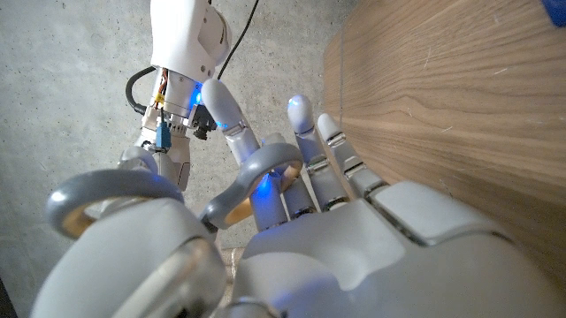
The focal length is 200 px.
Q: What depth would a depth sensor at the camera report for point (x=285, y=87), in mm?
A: 731 millimetres
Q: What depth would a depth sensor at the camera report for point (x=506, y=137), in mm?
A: 142 millimetres
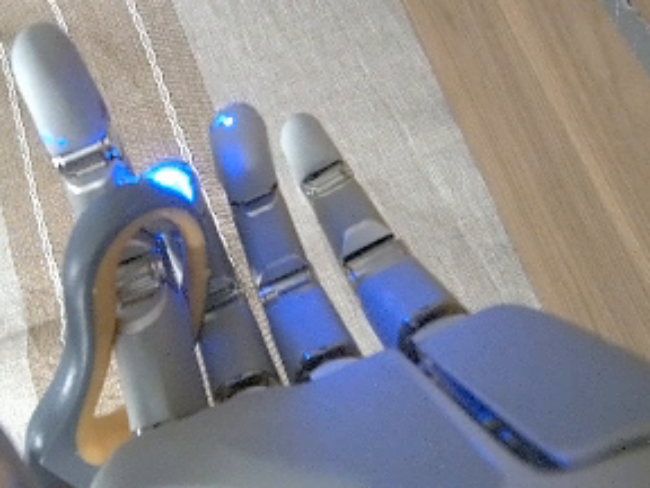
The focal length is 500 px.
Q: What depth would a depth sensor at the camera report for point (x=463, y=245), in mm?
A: 583 millimetres
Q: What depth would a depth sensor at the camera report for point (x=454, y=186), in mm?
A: 603 millimetres
